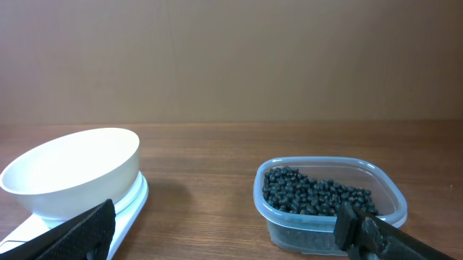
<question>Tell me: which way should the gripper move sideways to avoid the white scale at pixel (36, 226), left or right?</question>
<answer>Right.</answer>
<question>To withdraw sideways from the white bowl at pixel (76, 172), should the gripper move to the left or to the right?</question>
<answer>Right.</answer>
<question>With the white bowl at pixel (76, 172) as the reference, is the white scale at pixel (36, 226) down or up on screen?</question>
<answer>Down.</answer>
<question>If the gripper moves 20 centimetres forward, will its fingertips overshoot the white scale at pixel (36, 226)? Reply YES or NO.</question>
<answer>YES.</answer>
